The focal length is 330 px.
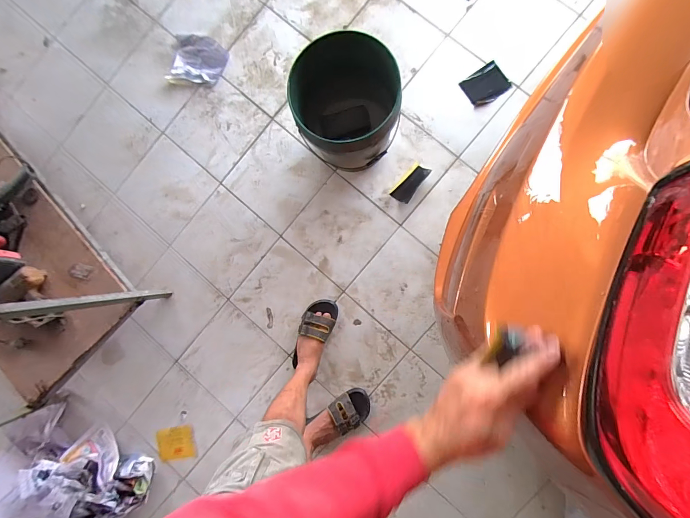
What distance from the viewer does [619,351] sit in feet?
1.020

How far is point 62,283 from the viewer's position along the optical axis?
1135mm

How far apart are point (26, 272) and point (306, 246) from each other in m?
0.908

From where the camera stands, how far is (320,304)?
1.140 meters

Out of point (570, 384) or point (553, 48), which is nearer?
point (570, 384)

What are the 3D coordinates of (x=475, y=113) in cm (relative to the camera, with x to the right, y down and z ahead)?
(44.1, -48.9, 111.8)

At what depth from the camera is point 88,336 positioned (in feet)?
3.572

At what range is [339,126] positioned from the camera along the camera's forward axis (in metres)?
1.014

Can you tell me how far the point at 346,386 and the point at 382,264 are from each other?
44.1cm

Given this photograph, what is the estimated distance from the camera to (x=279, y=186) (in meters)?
1.192

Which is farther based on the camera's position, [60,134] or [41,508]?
[60,134]

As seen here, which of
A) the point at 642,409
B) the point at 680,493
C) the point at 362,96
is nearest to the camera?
the point at 680,493

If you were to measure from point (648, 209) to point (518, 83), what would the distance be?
989 millimetres

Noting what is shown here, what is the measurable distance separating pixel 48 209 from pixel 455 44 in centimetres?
150.0

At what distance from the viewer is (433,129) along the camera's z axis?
3.736ft

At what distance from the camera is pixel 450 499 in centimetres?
110.5

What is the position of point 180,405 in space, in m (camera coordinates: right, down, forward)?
(-0.609, 0.541, 1.228)

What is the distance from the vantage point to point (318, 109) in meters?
0.969

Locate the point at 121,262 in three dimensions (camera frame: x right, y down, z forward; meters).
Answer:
(-0.857, 0.014, 1.275)

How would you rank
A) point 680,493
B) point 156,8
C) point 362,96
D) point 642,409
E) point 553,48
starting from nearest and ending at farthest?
point 680,493 < point 642,409 < point 362,96 < point 553,48 < point 156,8

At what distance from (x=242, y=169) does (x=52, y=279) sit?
2.429 ft

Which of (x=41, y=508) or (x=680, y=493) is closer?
(x=680, y=493)

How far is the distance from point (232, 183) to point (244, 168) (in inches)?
2.82
